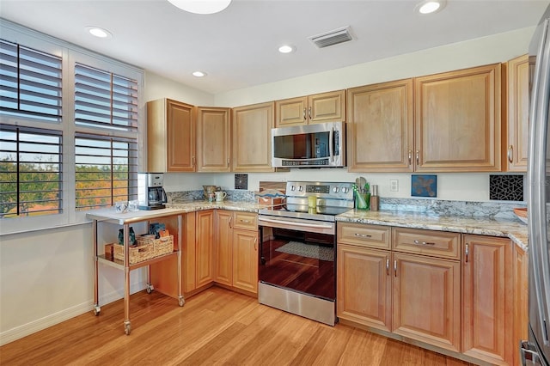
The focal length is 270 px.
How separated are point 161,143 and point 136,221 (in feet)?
3.24

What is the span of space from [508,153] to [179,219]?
2831 mm

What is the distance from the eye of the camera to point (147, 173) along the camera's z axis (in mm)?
2795

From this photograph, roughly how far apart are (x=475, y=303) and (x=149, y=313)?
269 centimetres

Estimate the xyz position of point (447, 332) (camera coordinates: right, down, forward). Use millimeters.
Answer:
(1230, 1065, 1923)

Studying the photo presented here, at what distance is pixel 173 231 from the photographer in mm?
2846

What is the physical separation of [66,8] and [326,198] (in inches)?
104

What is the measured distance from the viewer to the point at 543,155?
73 cm

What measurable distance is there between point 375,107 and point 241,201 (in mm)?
1985

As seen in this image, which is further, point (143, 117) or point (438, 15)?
point (143, 117)

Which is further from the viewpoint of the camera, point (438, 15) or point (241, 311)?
point (241, 311)

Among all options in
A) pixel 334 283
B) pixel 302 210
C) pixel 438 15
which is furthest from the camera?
pixel 302 210

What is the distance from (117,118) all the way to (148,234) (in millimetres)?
1226

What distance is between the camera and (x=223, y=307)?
268 cm

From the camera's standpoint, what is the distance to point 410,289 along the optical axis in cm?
204

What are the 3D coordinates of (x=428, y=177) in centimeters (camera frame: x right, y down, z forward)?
(142, -5, 248)

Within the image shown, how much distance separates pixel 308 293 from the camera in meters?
2.46

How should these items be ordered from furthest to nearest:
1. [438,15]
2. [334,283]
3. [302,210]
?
[302,210], [334,283], [438,15]

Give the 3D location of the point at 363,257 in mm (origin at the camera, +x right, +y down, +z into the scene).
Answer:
(726, 613, 2221)

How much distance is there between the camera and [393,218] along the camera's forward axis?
219 centimetres

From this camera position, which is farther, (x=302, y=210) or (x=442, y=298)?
(x=302, y=210)

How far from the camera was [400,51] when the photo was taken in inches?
99.1

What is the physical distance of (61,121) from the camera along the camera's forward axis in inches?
91.4
